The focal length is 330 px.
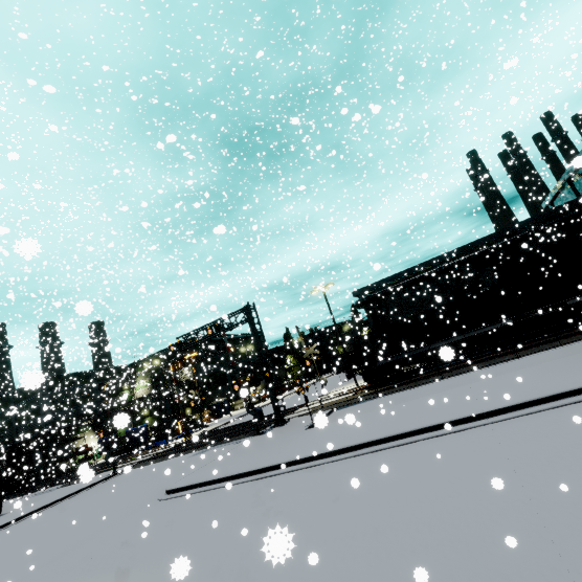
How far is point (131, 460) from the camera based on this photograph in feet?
116

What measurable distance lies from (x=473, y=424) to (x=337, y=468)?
4.53 m

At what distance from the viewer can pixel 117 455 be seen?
54.0m

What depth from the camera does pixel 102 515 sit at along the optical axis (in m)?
16.7

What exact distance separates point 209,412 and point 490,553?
53713 mm

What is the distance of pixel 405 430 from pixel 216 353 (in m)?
28.9

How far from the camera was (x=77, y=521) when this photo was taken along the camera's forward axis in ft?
56.4

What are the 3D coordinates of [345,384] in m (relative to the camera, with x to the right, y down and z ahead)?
(6.20, 10.42, 37.90)

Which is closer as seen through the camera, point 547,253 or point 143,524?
point 143,524

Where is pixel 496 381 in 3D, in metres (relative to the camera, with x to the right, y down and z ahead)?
(8.74, 3.82, 14.18)

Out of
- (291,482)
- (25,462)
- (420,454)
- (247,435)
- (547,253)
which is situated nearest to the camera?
(420,454)

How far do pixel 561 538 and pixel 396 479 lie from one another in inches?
169

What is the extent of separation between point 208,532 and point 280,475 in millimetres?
3543

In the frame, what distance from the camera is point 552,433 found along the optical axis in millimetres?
8101

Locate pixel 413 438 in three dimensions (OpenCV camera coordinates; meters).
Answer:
(4.09, 4.85, 11.24)

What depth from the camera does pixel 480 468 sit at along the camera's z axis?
7.67 m

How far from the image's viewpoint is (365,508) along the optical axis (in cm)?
777

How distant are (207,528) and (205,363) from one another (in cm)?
5615

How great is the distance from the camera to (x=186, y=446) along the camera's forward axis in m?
32.2

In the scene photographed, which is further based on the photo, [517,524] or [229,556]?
[229,556]

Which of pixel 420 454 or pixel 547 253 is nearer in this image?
pixel 420 454

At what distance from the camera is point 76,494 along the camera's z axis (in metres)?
26.7

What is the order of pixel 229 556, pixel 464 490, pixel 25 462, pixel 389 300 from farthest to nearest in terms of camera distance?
pixel 25 462
pixel 389 300
pixel 229 556
pixel 464 490
